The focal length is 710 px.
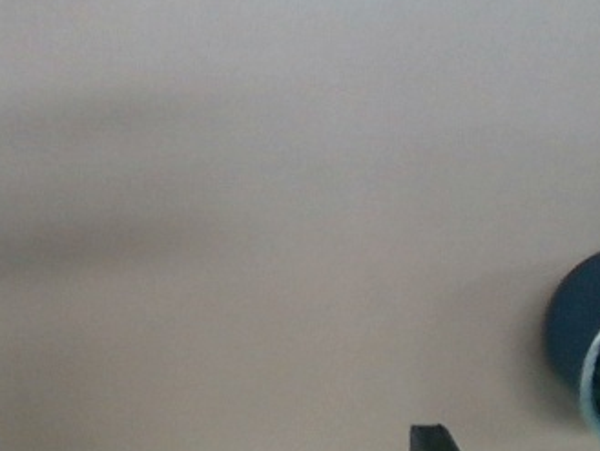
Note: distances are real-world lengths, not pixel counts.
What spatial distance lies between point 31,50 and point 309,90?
0.727ft

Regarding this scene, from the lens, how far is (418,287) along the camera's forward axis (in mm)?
635

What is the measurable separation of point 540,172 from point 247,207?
0.251 metres

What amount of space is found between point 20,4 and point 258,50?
187mm

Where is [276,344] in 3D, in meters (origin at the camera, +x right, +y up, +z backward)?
(-0.022, -0.105, -0.641)

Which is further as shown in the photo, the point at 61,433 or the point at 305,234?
the point at 61,433

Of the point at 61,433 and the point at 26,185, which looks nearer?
the point at 26,185

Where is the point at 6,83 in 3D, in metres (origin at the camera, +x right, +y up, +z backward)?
(-0.233, 0.113, -0.540)

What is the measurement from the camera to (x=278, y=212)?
0.599 meters

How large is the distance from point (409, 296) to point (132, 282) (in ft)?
0.798

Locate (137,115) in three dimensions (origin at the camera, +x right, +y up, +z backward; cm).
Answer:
(-13.1, 8.9, -55.9)

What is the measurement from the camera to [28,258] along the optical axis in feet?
1.935

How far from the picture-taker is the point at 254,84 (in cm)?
55.9

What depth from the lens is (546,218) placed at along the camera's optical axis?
625mm

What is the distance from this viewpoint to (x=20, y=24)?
0.526 m

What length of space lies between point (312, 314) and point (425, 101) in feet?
0.688

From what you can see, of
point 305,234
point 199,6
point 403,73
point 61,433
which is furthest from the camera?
point 61,433

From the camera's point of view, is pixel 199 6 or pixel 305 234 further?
pixel 305 234

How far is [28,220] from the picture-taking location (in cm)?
57.9

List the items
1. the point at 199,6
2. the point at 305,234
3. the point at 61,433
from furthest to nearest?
the point at 61,433, the point at 305,234, the point at 199,6

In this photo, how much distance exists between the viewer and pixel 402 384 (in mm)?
667

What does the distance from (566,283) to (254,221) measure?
11.16 inches

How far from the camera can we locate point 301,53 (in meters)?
0.554
